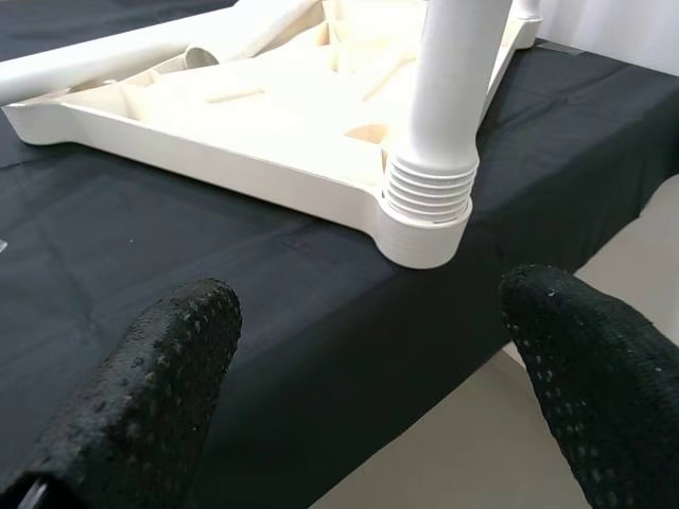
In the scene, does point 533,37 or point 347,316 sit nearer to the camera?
point 347,316

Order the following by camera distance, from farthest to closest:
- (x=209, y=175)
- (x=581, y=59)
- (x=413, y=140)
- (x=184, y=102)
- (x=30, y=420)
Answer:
(x=581, y=59), (x=184, y=102), (x=209, y=175), (x=413, y=140), (x=30, y=420)

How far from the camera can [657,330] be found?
6.9cm

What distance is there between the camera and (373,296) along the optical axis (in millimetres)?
218

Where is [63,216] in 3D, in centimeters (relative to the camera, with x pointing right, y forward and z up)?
(-16.8, 25.5, 2.2)

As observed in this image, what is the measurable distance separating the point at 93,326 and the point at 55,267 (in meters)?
0.05

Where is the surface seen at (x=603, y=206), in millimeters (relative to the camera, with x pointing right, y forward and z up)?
(215, 358, 40)

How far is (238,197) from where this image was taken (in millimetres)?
275

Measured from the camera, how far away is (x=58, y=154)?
311mm

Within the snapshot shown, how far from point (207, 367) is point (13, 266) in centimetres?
20.5

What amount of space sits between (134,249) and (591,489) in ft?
0.76

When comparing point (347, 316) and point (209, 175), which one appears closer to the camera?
point (347, 316)

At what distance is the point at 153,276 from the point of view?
0.22 meters

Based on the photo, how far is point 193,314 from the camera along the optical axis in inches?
3.04

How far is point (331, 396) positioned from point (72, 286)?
0.14 meters

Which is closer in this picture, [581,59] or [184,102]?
[184,102]

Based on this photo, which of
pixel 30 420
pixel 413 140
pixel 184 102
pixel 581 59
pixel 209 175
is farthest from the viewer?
pixel 581 59

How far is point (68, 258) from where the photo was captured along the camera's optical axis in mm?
229

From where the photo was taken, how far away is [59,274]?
220 mm

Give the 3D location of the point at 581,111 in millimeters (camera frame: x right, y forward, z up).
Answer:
(219, 398, 132)

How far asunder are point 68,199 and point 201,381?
0.25m

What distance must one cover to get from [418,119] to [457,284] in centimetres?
10.0

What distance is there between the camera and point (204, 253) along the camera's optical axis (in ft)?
0.77
